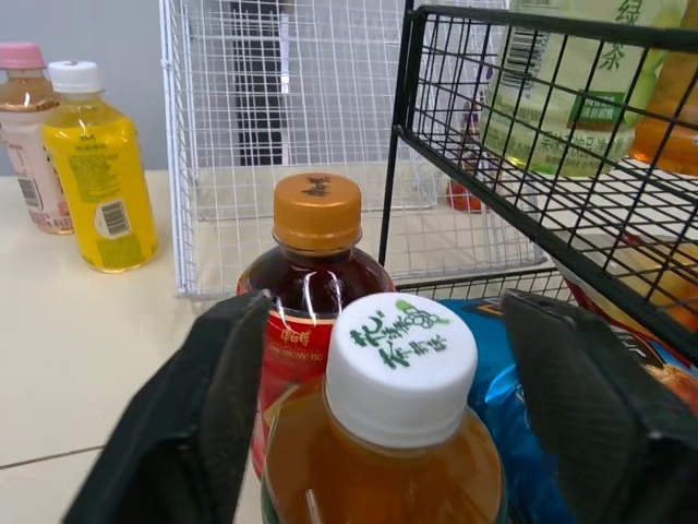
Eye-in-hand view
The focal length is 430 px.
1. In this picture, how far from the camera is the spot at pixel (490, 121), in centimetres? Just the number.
18.0
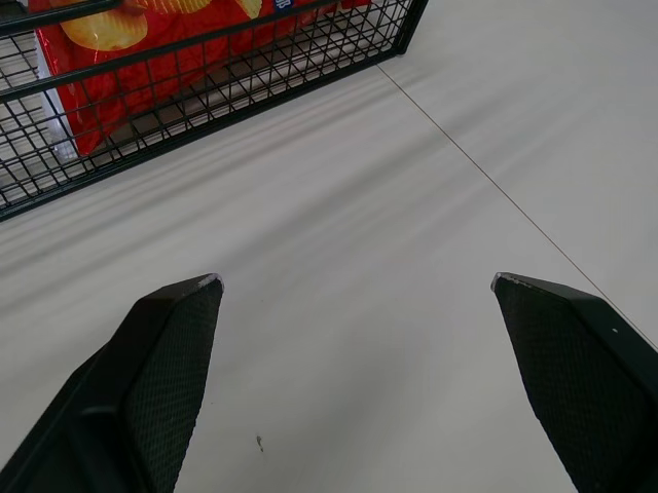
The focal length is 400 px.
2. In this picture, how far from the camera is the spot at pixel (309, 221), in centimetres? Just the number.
26.1
